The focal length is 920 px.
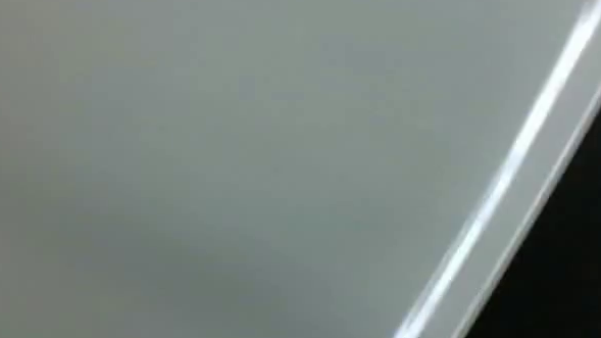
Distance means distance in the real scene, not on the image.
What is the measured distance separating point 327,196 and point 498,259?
0.170ft

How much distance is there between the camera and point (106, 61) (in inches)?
10.52

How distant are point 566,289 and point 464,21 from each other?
8.3cm

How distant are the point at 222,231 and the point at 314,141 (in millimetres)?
38

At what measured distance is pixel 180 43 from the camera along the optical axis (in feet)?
0.871

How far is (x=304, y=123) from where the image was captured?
0.868 feet

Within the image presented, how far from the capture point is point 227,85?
26.6cm

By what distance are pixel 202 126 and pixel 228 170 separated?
0.014 m

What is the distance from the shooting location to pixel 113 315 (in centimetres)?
27.3

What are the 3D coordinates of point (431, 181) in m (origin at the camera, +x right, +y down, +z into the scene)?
(0.037, 0.003, 0.261)

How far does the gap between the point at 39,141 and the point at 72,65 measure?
24 millimetres

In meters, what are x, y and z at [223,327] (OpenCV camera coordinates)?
(-0.022, 0.047, 0.271)

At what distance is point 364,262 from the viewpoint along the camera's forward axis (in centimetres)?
26.5

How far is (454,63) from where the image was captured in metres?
0.258

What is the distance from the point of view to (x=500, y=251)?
0.841ft

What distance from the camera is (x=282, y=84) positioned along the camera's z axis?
264 millimetres

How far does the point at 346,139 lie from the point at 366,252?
3.3 cm

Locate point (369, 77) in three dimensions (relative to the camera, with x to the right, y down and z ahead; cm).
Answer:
(2.0, -2.6, 26.2)
